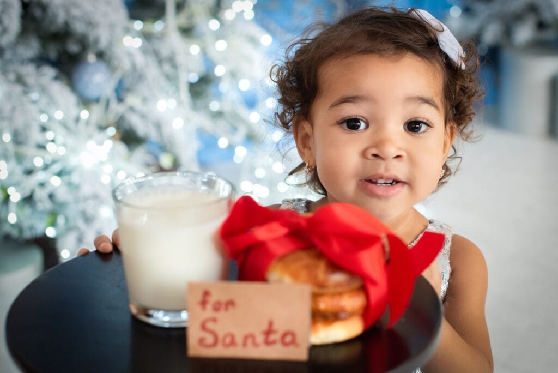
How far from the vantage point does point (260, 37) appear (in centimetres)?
262

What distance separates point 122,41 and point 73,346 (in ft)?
6.14

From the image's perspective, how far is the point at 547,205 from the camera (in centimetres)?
323

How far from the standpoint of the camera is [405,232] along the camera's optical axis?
1.25 m

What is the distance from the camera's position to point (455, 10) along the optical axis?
4.62m

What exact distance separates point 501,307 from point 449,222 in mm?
733

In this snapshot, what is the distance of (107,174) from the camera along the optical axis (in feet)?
7.18

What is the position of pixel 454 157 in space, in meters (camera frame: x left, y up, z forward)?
(-0.44, 0.07, 1.56)

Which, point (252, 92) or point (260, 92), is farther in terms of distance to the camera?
point (252, 92)

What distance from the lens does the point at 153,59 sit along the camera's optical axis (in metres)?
2.47

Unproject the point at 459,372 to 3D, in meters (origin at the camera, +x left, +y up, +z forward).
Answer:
(-0.26, -0.27, 0.90)

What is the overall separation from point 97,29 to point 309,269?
1668mm

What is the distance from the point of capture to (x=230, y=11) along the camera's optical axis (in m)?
2.64

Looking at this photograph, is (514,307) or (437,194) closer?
(514,307)

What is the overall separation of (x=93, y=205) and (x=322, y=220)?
1.56 metres

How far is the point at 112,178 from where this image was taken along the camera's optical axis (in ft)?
7.27

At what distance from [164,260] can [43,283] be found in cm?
24

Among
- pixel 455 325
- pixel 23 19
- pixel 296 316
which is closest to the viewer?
pixel 296 316

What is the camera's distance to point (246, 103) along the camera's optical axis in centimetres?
362

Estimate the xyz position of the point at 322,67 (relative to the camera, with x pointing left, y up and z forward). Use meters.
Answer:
(-0.08, 0.23, 1.21)

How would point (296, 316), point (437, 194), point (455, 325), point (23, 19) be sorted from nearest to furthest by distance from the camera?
point (296, 316) < point (455, 325) < point (23, 19) < point (437, 194)

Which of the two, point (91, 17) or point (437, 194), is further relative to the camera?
point (437, 194)

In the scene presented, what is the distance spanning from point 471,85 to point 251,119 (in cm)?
159
